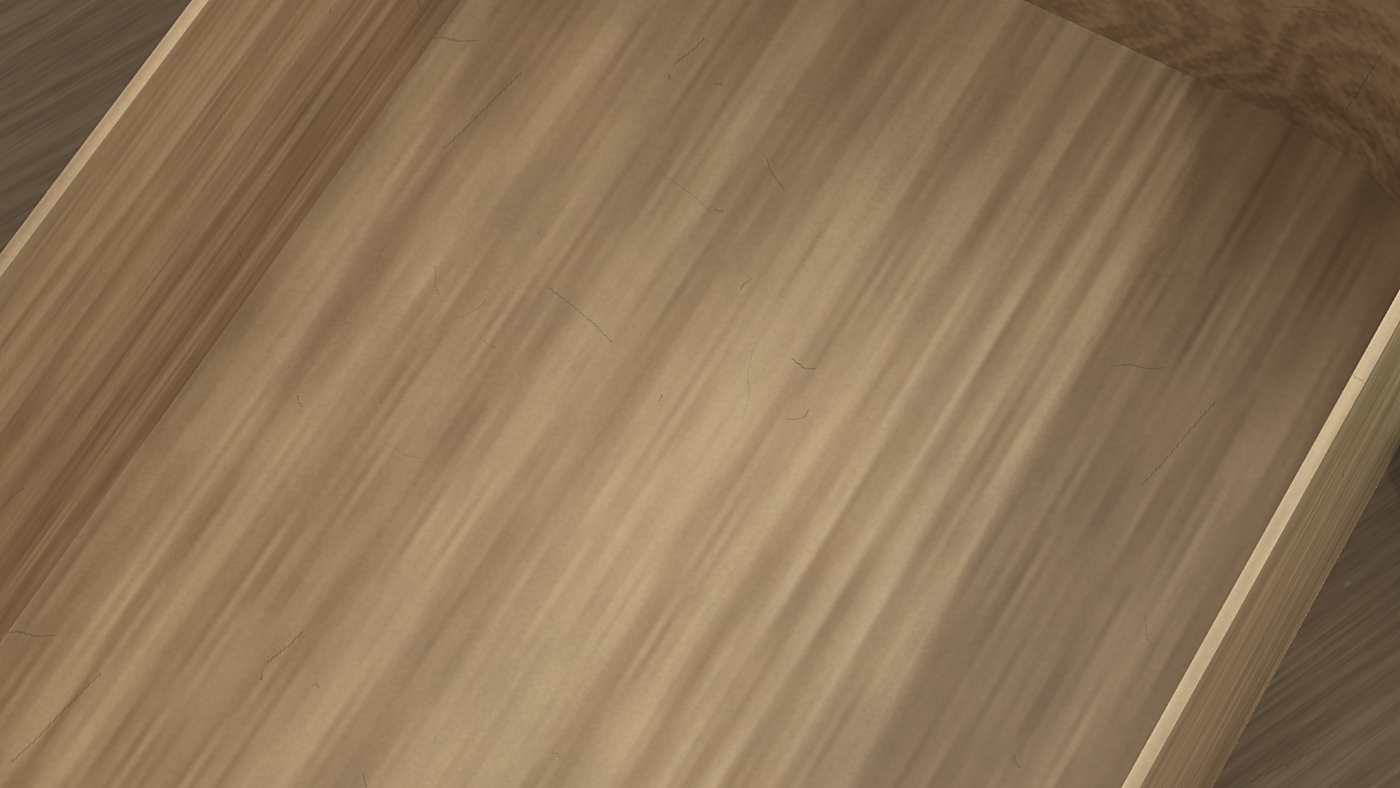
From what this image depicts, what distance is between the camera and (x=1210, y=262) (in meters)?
0.712

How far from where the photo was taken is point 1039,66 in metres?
0.730

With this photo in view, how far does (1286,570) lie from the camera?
0.622 m

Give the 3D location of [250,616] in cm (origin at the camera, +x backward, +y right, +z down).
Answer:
(-67.6, -6.9, 3.4)

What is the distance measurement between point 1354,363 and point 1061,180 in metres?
0.057

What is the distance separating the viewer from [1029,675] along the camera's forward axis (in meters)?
0.673

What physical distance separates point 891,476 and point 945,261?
4.1cm

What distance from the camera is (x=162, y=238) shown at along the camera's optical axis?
65.9 centimetres

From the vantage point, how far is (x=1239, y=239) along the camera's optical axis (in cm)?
71.4

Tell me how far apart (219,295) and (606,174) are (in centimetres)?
6.9

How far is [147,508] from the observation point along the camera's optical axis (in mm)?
685

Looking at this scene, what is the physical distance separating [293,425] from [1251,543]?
0.152m

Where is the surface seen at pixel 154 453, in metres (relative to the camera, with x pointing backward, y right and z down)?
(-0.690, -0.086, 0.009)

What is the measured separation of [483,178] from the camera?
717mm

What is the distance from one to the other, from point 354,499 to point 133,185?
0.073m

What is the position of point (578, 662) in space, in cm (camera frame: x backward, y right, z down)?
(-67.3, -1.9, 4.1)

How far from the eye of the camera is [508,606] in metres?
0.677

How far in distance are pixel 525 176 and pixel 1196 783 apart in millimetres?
157
